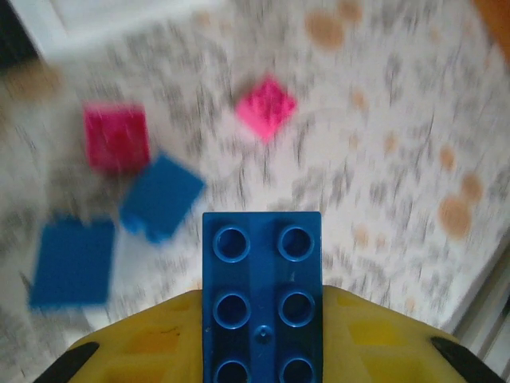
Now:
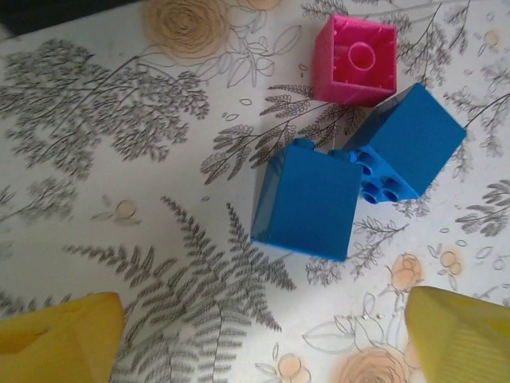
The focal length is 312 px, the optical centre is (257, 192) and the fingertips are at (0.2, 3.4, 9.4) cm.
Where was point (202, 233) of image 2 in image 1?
out of view
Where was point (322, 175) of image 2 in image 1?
[74, 245]
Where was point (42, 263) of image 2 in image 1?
out of view
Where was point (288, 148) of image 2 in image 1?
[45, 228]
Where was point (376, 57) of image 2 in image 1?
[131, 134]
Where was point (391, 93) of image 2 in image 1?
[145, 162]
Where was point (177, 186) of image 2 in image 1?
out of view
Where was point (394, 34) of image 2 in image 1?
[143, 116]
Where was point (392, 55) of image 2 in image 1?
[143, 131]
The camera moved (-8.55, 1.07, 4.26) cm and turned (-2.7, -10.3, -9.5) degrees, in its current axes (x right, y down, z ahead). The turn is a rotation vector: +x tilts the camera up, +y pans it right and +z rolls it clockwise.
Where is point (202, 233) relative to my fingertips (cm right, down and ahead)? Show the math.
Match in image 1: out of view, so can't triangulate
Depth by eye: about 13.6 cm
Right of the camera = (x - centre x) * depth / focal length = (202 - 257) * 13.6 / 312 = -2.4 cm
Down from the camera = (y - centre y) * depth / focal length = (233 - 192) * 13.6 / 312 = 1.8 cm
From the fingertips = (right, down, depth) - fingertips = (-2.4, 1.8, 13.6) - (0.2, 3.4, 9.4) = (-2.6, -1.6, 4.2) cm
Between the fingers? no
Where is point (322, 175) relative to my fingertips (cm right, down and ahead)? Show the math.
Match in image 1: (74, 245)
Lens distortion: small
Without the rotation = (74, 245) rotated by (2.7, 10.3, 9.5) degrees = (139, 202)
Shift in x = 139 - 322 = -183 px
Pixels from centre = 139 - 257 = -118 px
Depth = (focal length * move right - pixels from centre * move ahead) / shift = (312 * (-8.55) - (-118) * 4.26) / (-183) = (-2667.6 - (-502.68)) / (-183) = -2164.92 / (-183) = 11.8 cm
Right of the camera = (x - centre x) * depth / focal length = (322 - 257) * 11.8 / 312 = 2.5 cm
Down from the camera = (y - centre y) * depth / focal length = (175 - 192) * 11.8 / 312 = -0.6 cm
From the fingertips = (right, down, depth) - fingertips = (2.5, -0.6, 11.8) - (0.2, 3.4, 9.4) = (2.3, -4.0, 2.4) cm
Between the fingers? no
